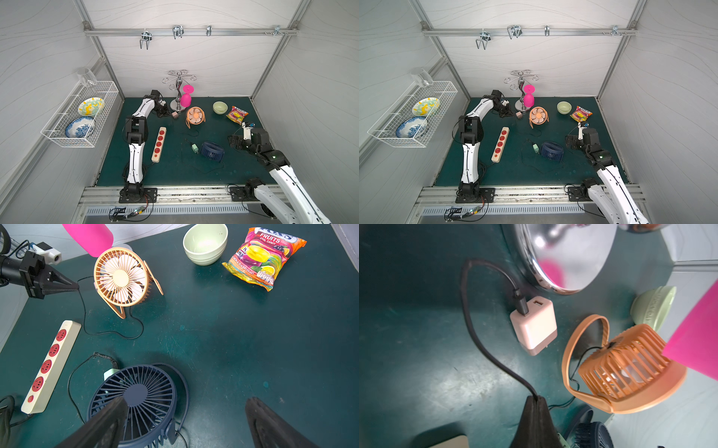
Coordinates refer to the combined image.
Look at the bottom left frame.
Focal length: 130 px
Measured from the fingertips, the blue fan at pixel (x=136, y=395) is 139mm away.
